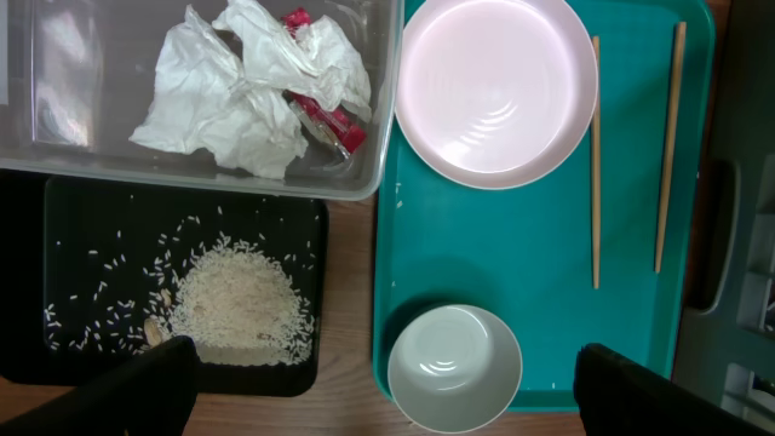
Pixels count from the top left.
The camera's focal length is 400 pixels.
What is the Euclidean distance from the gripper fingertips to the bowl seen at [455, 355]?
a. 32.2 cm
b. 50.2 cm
a

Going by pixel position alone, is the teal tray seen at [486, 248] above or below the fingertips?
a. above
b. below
a

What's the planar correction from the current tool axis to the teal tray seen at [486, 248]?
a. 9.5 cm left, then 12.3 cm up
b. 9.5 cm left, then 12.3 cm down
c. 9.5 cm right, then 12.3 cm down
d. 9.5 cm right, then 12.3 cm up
c

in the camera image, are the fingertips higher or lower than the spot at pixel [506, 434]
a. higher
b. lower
a

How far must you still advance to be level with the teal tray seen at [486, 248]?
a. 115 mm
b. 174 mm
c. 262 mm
c

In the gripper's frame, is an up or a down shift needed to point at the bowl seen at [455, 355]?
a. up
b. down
b

